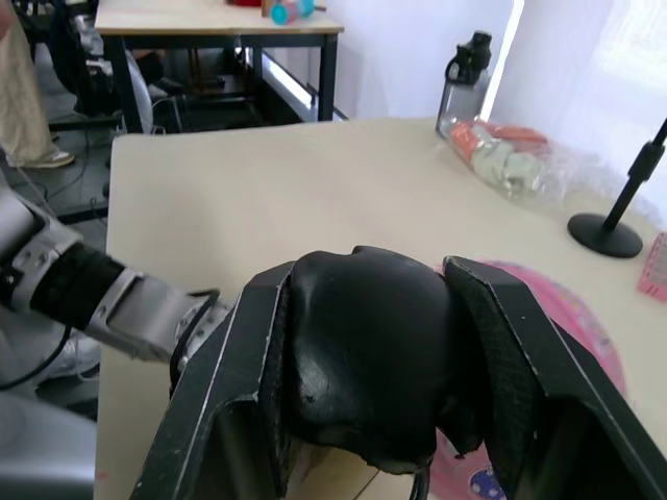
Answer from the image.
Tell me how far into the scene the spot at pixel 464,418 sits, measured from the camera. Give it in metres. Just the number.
0.067

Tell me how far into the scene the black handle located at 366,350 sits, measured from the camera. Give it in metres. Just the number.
0.068

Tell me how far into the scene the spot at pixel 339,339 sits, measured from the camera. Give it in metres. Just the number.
0.069

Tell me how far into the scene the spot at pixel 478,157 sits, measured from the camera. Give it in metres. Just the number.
0.715

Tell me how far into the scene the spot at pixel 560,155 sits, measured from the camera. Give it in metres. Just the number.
0.690

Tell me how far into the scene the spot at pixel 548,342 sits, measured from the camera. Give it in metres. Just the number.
0.062

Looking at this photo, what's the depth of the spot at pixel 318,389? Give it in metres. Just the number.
0.066

